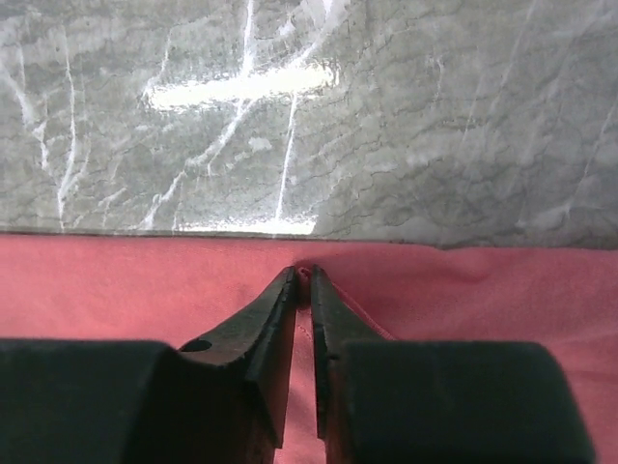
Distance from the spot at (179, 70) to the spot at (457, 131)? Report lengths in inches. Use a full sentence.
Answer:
As the crow flies, the spot at (457, 131) to the spot at (179, 70) is 4.1in.
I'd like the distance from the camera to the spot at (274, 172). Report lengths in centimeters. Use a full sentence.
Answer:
The range from the camera to the spot at (274, 172) is 14.7cm.
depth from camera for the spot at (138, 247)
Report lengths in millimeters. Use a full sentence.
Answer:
From the lens, the spot at (138, 247) is about 173mm away.
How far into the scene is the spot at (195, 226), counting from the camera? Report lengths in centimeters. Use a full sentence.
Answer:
The distance from the camera to the spot at (195, 226) is 16.5cm.
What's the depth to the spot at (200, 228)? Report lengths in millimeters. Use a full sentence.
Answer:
The spot at (200, 228) appears at a camera distance of 165mm.
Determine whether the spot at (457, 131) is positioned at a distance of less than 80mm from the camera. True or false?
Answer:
False.
